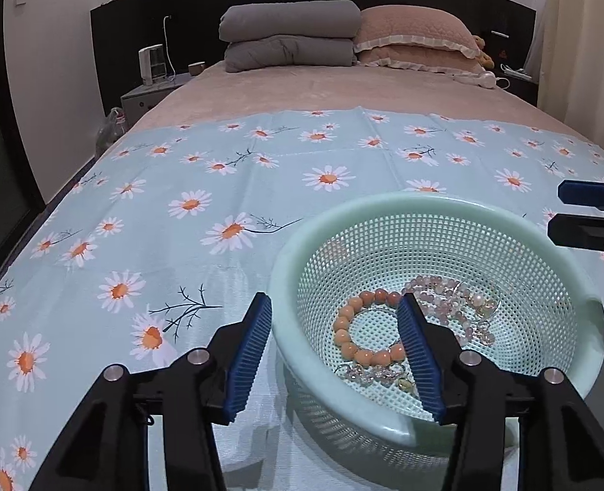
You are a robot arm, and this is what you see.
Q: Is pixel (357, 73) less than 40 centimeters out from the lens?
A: no
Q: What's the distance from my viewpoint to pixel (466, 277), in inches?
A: 9.3
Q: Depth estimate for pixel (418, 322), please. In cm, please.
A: 9.6
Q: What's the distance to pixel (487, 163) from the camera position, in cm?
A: 41.4
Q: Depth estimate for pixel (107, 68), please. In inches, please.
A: 55.8
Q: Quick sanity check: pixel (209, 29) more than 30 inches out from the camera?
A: yes
